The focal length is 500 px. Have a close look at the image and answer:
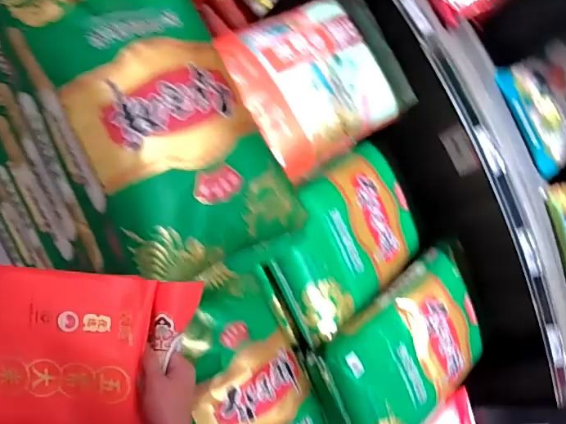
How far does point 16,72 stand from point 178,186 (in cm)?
38.9

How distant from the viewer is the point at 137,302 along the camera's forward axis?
53.5 centimetres

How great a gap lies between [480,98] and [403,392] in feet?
2.354

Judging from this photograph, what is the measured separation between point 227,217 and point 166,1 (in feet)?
1.399

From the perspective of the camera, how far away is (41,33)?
2.406 ft

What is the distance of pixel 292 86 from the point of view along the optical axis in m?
1.141

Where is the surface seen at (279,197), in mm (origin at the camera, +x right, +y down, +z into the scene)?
(-7, -26, 906)

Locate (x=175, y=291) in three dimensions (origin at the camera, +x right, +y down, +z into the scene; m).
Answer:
(-0.126, 0.094, 0.577)

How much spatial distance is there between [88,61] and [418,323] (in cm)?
100.7

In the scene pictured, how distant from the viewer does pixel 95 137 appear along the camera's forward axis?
29.58 inches

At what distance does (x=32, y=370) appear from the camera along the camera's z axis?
467mm

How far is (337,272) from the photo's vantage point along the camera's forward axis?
50.62 inches

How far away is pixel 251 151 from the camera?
0.881 metres

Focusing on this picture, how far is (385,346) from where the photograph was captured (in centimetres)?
120.2

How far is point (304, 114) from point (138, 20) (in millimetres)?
455

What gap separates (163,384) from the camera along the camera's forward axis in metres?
0.527

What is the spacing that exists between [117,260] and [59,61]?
35.1 cm

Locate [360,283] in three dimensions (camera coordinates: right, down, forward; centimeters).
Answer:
(21.2, 18.1, 132.0)
